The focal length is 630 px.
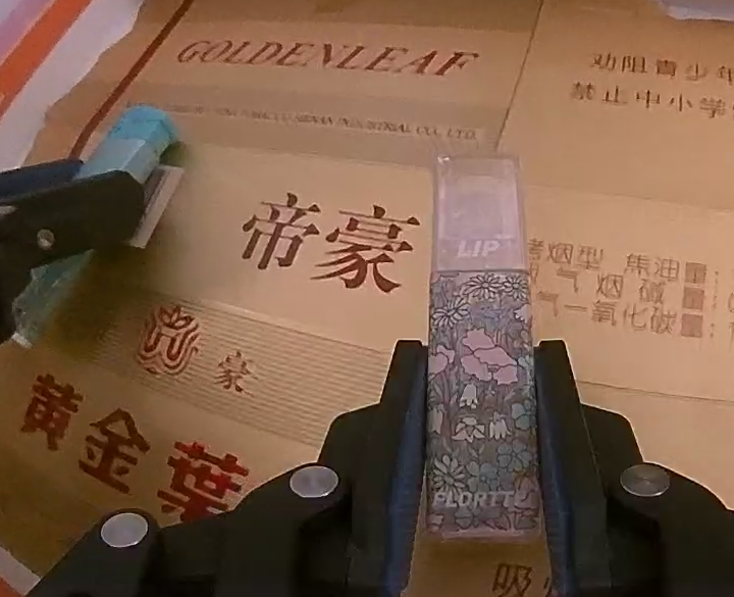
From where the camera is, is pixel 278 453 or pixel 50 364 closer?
pixel 278 453

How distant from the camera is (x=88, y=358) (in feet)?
0.539

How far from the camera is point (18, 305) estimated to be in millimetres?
160

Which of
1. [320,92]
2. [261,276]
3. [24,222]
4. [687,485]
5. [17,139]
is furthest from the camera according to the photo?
[17,139]

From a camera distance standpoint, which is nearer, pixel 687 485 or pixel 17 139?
pixel 687 485

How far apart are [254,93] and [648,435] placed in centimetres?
15.5

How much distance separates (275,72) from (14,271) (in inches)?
4.49

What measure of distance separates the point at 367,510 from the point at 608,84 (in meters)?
0.137

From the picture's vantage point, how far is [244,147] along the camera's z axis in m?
0.183

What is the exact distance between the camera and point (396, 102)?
17.7 cm

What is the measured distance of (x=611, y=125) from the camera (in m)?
0.154

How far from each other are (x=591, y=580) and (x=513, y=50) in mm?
156

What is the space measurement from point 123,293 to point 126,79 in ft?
0.324

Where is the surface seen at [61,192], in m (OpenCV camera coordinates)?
(-0.080, -0.024, 0.148)

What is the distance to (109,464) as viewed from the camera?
149 millimetres

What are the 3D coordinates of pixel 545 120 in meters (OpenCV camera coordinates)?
(0.048, -0.048, 0.160)

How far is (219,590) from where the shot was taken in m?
0.065

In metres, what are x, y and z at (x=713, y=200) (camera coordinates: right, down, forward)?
(0.084, -0.022, 0.135)

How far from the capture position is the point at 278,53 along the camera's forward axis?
0.668 feet

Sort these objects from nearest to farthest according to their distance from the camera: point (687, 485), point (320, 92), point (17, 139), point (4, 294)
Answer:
1. point (687, 485)
2. point (4, 294)
3. point (320, 92)
4. point (17, 139)

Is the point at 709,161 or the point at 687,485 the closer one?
the point at 687,485

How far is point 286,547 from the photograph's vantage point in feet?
0.235
